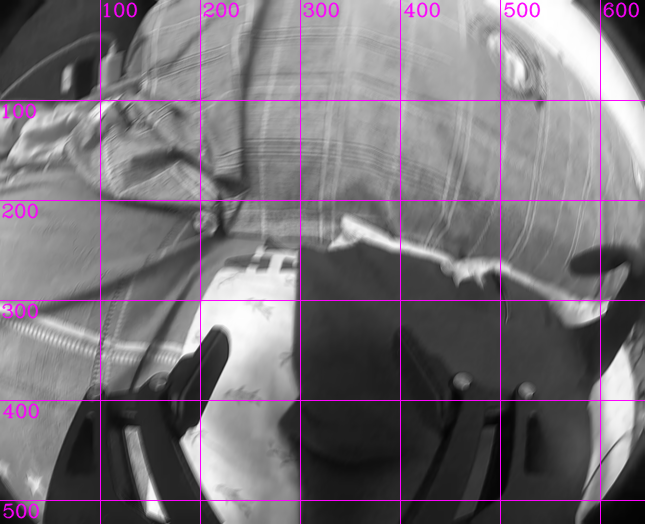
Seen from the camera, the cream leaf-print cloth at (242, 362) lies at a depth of 167 millimeters.
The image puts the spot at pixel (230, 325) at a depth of 190 millimeters.
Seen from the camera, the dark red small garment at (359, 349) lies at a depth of 157 millimeters.
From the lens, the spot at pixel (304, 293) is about 174 millimeters away.
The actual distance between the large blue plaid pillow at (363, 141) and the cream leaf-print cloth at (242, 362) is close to 241 millimeters.
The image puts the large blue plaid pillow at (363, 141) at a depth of 239 millimeters.
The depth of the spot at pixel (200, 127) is 225 millimeters.
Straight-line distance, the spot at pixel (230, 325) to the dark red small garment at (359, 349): 104 millimeters.
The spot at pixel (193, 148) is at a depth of 216 millimeters.
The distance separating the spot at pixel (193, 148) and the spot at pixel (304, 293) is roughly 187 millimeters.
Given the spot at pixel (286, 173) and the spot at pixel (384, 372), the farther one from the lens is the spot at pixel (286, 173).
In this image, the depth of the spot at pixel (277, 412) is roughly 142 millimeters.
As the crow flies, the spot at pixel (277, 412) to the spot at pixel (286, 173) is 234 millimeters.
